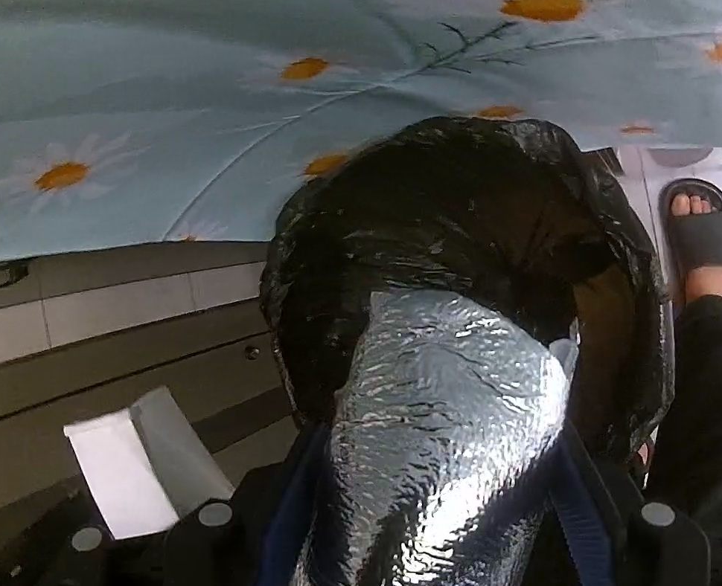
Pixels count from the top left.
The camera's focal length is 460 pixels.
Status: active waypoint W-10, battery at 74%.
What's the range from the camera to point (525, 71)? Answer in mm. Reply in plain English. In camera coordinates, point (525, 71) has a depth of 143 millimetres.
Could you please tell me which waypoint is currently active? W-10
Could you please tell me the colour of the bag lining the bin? Black
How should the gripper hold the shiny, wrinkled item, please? Gently, to avoid tearing it
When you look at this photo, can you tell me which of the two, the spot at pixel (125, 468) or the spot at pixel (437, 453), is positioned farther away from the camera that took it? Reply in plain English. In this photo, of the spot at pixel (125, 468) and the spot at pixel (437, 453), the more distant one is the spot at pixel (125, 468).
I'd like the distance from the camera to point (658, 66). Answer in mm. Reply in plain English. Relative to the camera, point (658, 66) sits at a depth of 122 millimetres.
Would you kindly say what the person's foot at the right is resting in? A dark open-toed sandal
